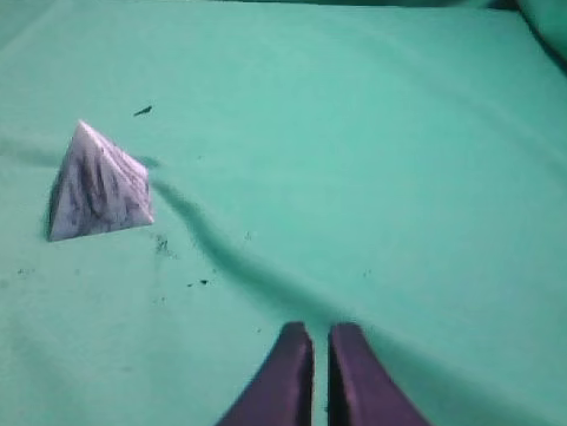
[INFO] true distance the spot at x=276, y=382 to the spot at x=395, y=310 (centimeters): 21.9
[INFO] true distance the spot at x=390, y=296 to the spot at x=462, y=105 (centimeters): 22.0
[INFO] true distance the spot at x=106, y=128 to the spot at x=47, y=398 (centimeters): 23.1
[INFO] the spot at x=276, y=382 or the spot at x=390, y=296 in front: spot at x=276, y=382
